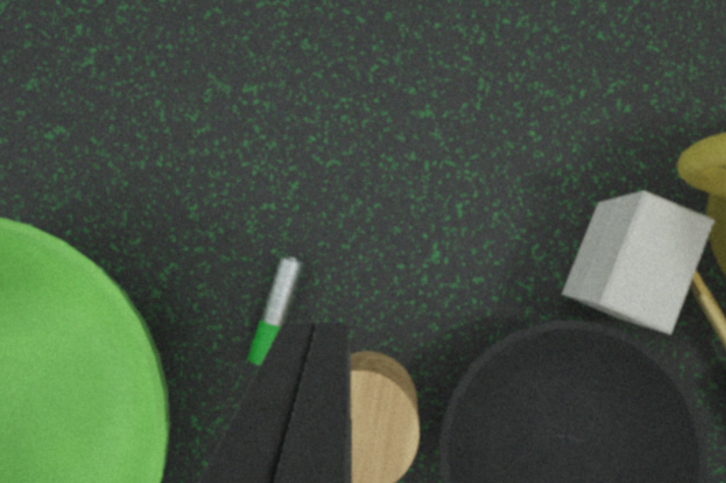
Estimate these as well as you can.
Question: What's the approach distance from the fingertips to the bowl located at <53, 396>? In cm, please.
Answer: 6.2 cm.

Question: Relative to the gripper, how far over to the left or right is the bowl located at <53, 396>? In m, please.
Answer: 0.128 m left.

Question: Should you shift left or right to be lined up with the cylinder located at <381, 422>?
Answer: Right.

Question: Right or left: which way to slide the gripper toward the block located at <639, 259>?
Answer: Right.

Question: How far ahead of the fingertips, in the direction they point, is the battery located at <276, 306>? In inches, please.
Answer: 3.0 in.

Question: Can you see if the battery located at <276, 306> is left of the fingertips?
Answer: Yes.

